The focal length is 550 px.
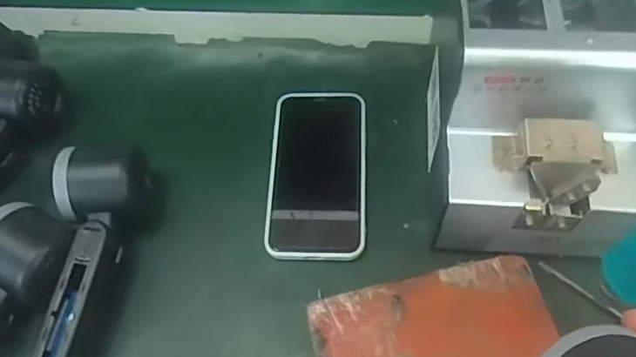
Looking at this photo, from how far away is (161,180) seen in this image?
1.426 ft

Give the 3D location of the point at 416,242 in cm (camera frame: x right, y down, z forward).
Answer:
(7.3, 4.7, 40.4)

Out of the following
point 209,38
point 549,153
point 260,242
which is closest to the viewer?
point 549,153

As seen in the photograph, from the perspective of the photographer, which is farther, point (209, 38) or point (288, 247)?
point (209, 38)

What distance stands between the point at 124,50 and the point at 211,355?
0.292 meters

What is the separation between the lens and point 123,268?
0.399 meters

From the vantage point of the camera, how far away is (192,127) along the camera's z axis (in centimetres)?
46.2

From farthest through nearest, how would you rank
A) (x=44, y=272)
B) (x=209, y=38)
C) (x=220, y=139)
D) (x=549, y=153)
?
(x=209, y=38), (x=220, y=139), (x=44, y=272), (x=549, y=153)

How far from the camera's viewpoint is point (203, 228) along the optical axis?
1.368 ft

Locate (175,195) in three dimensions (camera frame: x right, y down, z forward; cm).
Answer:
(-11.2, 1.3, 43.0)

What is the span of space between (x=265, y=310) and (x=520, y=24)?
0.269 meters

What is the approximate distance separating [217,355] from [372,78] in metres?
0.258

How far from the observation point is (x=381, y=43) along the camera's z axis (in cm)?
48.8

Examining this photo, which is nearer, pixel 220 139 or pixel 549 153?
pixel 549 153

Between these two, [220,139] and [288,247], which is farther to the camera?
[220,139]

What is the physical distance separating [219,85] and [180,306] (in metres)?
0.196

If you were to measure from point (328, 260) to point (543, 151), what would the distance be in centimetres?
16.4

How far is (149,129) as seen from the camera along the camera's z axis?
0.465 meters

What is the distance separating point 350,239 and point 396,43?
0.193m

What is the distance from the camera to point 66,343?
345mm

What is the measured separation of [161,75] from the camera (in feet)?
1.619

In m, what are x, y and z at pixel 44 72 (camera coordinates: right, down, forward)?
(-0.228, -0.088, 0.457)

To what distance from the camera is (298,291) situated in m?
0.389
